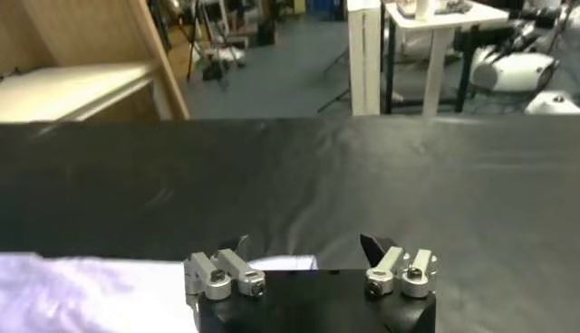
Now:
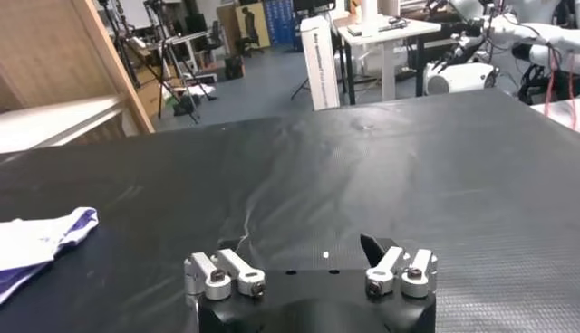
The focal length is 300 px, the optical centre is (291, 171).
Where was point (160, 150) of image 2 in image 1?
[193, 144]
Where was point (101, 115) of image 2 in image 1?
[132, 83]
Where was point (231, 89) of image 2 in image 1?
[262, 56]
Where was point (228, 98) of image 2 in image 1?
[259, 66]
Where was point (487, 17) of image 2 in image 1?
[565, 6]
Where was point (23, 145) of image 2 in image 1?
[55, 113]
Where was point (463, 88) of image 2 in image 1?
[513, 79]
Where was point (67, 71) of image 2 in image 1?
[101, 31]
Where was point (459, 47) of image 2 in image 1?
[519, 36]
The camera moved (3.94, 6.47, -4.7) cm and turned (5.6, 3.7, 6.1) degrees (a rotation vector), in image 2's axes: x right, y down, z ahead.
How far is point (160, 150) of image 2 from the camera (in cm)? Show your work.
In image 1: (193, 144)
Lens distortion: small
With the camera's turn undone = (193, 144) rotated by (-5.6, -3.7, -6.1) degrees = (171, 185)
Shift in y = 185 − 150 = 35 px
Pixels from centre = 185 − 171 = 14 px
Depth = (focal length × move down − pixels from centre × move ahead) ÷ shift = (300 × 6.47 − 14 × (-4.7)) ÷ 35 = (1941 − (-65.8)) ÷ 35 = 2006.8 ÷ 35 = 57.3 cm
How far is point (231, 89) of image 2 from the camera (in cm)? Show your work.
In image 1: (262, 56)
Lens distortion: small
With the camera's turn undone = (262, 56) rotated by (-5.6, -3.7, -6.1) degrees = (233, 92)
Shift in y = 92 − 89 = 3 px, too small to triangulate
Estimated depth ≈ 452.0 cm
